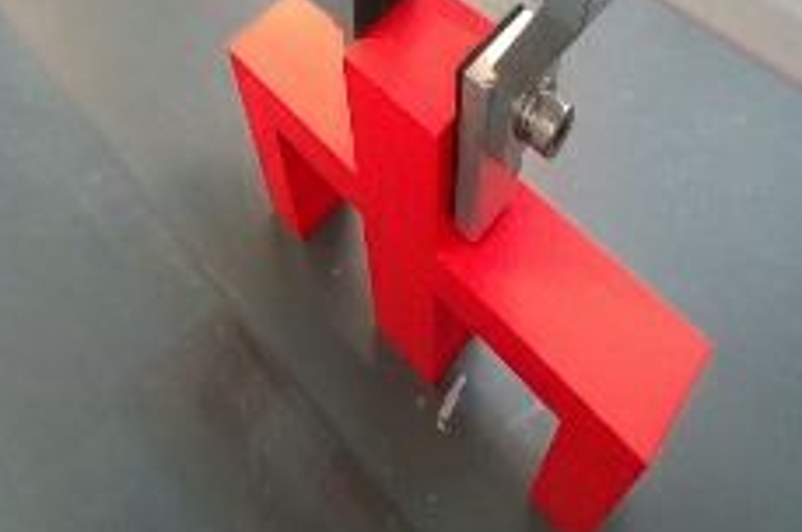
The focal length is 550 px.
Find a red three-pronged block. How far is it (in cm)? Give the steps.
Pixel: (369, 124)
Edge pixels: (280, 4), (664, 436)
Size in pixels = √((664 - 280)² + (436 - 4)²) = 578 px
Real size ≈ 16.6 cm
Distance from the camera = focal length · real size / size in pixels = 550 · 16.6 / 578 = 15.8 cm
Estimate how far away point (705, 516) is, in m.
0.179
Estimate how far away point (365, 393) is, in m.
0.202
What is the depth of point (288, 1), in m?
0.203
